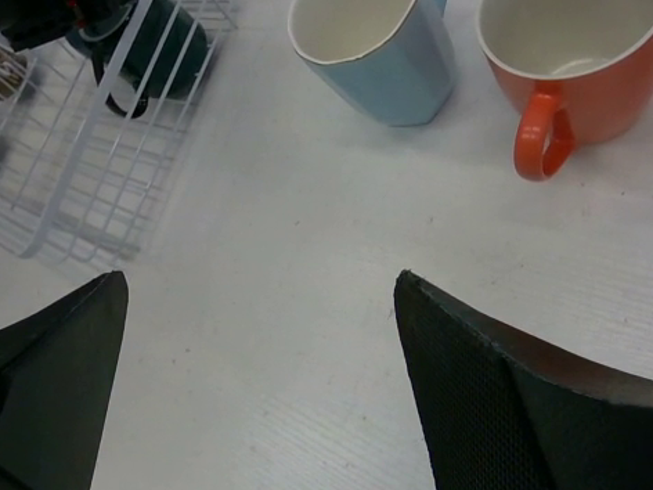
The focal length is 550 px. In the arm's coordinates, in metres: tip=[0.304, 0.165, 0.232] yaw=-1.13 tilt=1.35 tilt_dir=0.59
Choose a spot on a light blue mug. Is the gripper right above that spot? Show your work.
Light blue mug: at (376, 24)
Where the gripper would land: (468, 366)
Offset right in the image: about -0.008 m
Offset up in the image: about 0.204 m
Image right, in the arm's axes = (cos(yaw), sin(yaw)) = (cos(-1.13), sin(-1.13)) = (0.427, -0.904)
Image up, in the arm's axes = (-sin(yaw), cos(yaw)) = (0.904, 0.427)
Move = offset right * image right + offset up * image up = -0.008 * (0.427, -0.904) + 0.204 * (0.904, 0.427) = (0.181, 0.094) m
Target = tip + move = (0.304, 0.165) + (0.181, 0.094) = (0.485, 0.259) m
Distance to move = sqrt(0.181^2 + 0.094^2) = 0.204 m
Lined up (within 0.02 m)? 0.204 >= 0.02, so no
